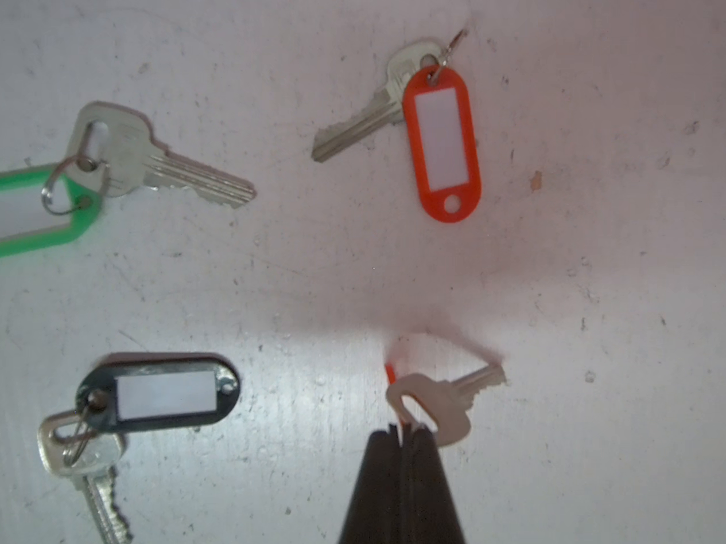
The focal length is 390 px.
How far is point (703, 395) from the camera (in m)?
0.165
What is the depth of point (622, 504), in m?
0.167
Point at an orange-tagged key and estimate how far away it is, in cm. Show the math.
Position in the image: (437, 103)
Edges: (408, 132), (472, 125)
Apparent size = √((472 − 408)² + (132 − 125)²) = 64 px
Physical size ≈ 2.2 cm
Depth = focal length × physical size ÷ apparent size = 390 × 2.2 ÷ 64 = 13.4 cm
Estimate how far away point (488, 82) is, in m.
0.133
